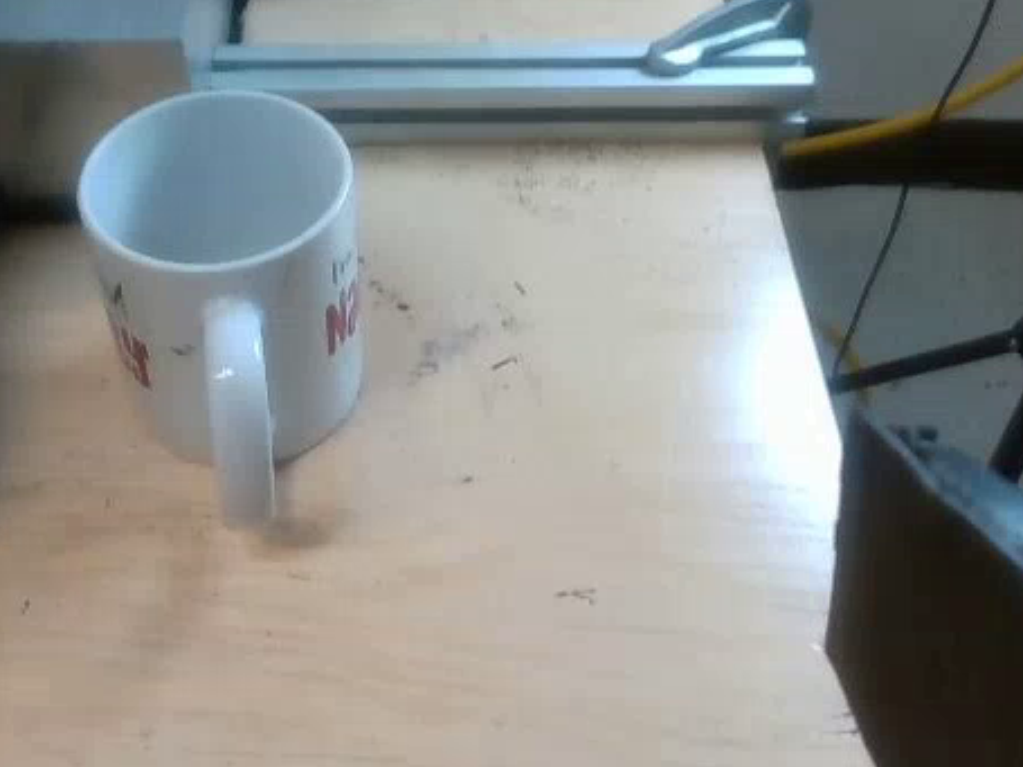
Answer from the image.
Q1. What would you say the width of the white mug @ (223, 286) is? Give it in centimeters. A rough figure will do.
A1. I'd estimate 8 cm.

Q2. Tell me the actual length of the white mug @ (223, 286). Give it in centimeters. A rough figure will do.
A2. Approximately 12 cm.

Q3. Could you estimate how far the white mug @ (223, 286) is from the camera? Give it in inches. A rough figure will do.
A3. About 15 in.

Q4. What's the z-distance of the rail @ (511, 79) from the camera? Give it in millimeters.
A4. About 557 mm from the camera.

